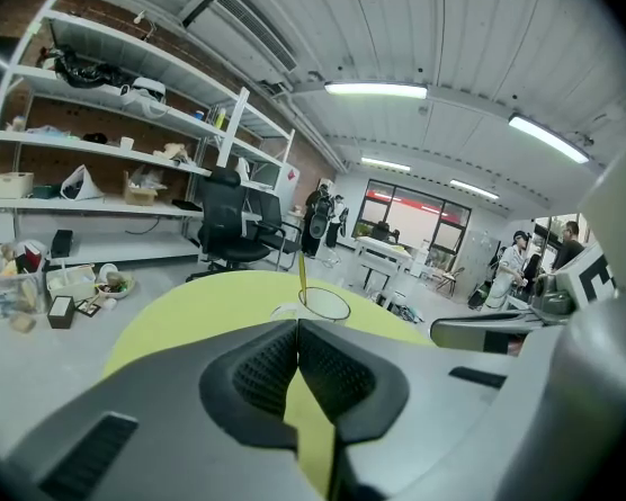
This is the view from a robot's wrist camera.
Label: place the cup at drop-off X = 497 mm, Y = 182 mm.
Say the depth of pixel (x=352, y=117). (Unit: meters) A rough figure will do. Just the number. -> 3.3
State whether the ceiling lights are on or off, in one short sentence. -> The ceiling lights are on.
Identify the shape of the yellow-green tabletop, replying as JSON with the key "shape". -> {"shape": "round"}
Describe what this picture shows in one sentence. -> A gripper with dark fingertips reaches toward a cup with a thin yellow stick in it on a round yellow-green table, in a workshop-like room with shelves, chairs and a few people.
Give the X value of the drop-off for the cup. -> 497 mm
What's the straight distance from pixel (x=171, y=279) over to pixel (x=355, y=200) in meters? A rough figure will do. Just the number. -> 6.4
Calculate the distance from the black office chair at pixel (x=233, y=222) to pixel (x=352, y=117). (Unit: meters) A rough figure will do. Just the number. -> 3.6
